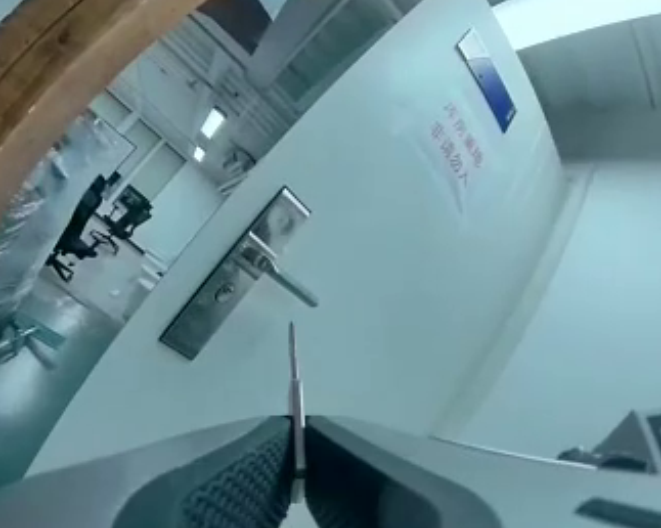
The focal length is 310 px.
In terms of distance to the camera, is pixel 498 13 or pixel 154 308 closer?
pixel 154 308

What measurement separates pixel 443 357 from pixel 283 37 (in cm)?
210.9

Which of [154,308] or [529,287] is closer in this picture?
[154,308]

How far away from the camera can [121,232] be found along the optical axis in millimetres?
3587

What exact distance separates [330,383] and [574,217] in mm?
1050

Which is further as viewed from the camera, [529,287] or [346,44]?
[346,44]

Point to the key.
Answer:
[295,375]

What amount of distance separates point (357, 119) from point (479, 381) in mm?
830

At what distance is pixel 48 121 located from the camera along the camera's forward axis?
0.337 metres

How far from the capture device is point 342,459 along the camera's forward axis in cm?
8.1

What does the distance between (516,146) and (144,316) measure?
1.059m

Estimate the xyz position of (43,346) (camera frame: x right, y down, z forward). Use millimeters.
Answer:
(-1597, 481, 1280)

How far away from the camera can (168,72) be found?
10.396ft

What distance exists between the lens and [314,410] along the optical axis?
636mm

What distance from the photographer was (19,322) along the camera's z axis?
1.140m

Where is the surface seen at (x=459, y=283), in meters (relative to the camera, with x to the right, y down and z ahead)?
(0.342, 0.051, 0.801)

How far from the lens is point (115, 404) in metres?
0.433

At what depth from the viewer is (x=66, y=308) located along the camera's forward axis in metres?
1.888
